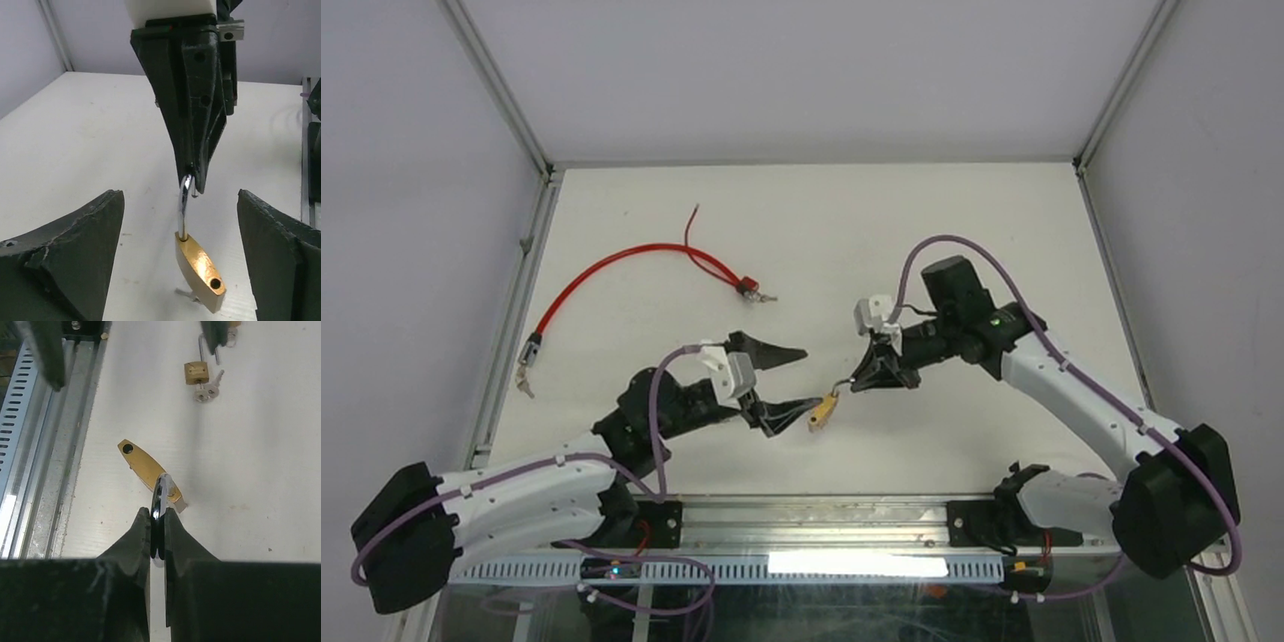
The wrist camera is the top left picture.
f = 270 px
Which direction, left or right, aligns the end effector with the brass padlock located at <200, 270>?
right

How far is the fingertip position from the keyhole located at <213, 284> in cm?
10.8 centimetres

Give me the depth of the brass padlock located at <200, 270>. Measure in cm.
21.6 centimetres

